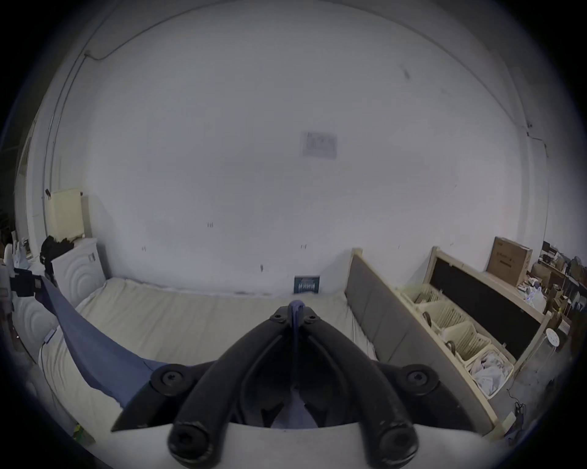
Along the camera's viewing axis, pixel (x=331, y=188) is 1042 millimetres out.
The depth of pixel (x=398, y=254) is 1208 millimetres.
Measured from the camera, pixel (x=221, y=101) is 828 millimetres away.
Pixel (x=407, y=156) appears at a camera distance of 1016 millimetres.
Taking depth into account, pixel (x=407, y=156) and pixel (x=398, y=254) are 757 millimetres apart.
Comparing pixel (x=204, y=140) with pixel (x=390, y=249), the nearer to the camera is pixel (x=204, y=140).
